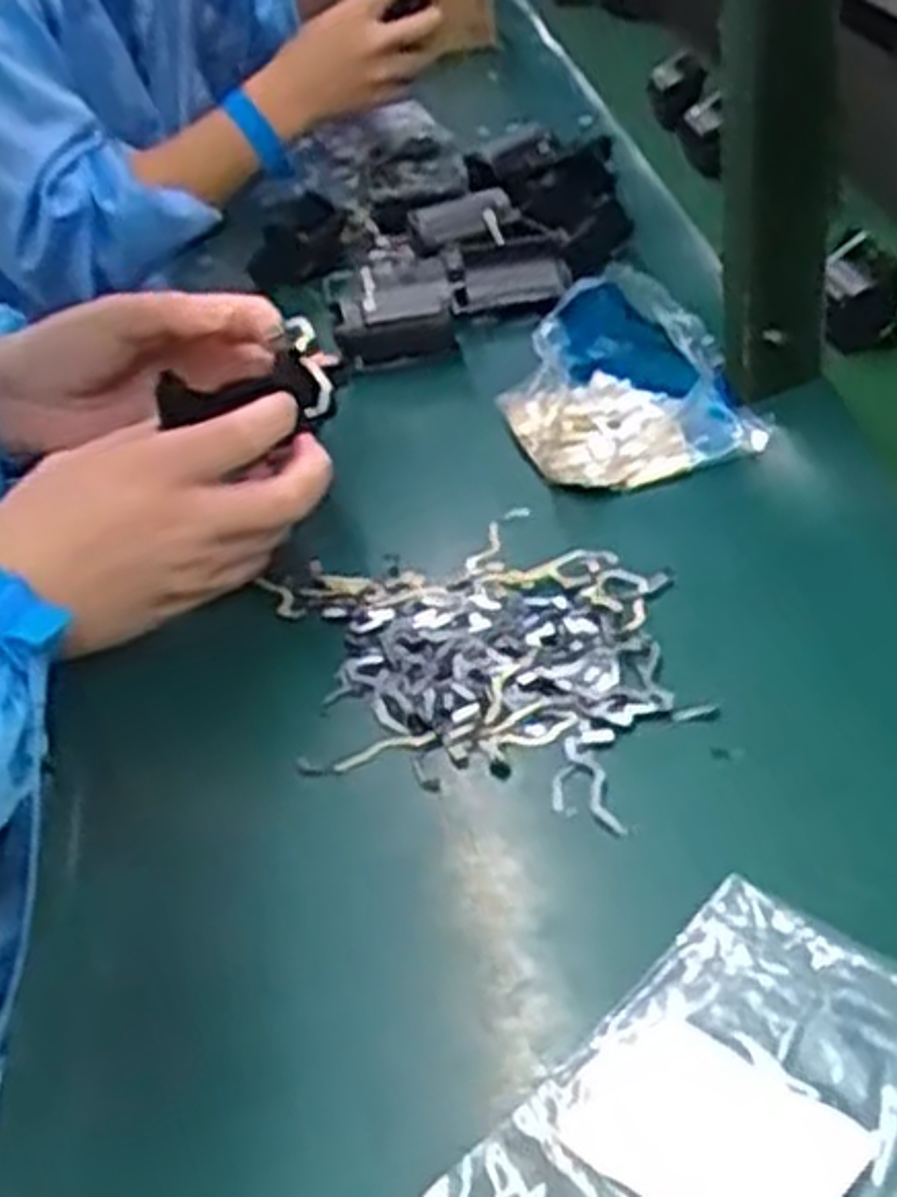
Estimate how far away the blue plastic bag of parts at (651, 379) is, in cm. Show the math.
Edge pixels: (575, 282), (697, 470)
Real size: about 11.0 cm
Size in the image = sqrt((697 - 575)^2 + (470 - 282)^2) = 224 px
Focal length: about 1420 px
Depth = focal length * real size / size in the image = 1420 * 11.0 / 224 = 69.7 cm
